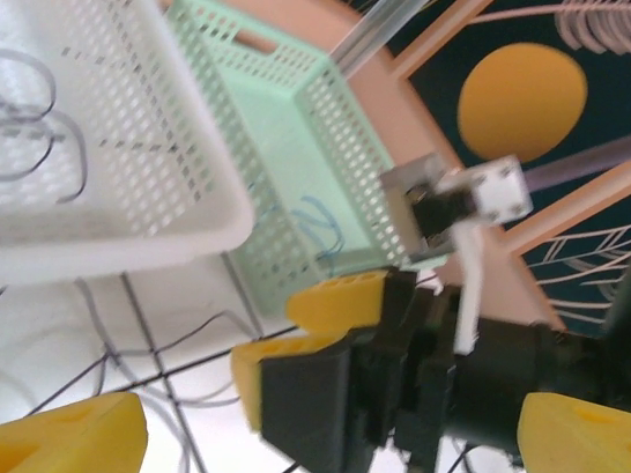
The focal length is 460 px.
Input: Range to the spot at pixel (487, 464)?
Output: about 20.7 in
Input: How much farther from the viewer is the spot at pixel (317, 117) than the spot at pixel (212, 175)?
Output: about 13.5 in
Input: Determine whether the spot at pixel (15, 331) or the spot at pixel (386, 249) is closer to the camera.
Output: the spot at pixel (15, 331)
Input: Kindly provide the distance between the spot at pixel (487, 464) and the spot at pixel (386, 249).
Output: about 11.2 in
